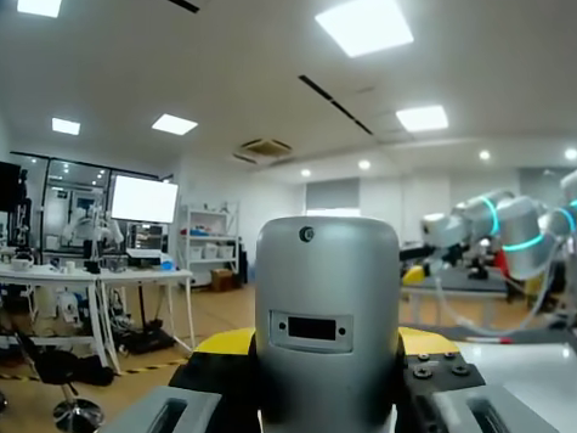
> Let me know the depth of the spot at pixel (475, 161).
~3.7 metres
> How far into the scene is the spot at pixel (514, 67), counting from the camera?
~1.4 metres
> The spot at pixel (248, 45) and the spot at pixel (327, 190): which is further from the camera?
The spot at pixel (327, 190)
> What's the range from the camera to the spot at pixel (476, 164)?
~3.7 metres
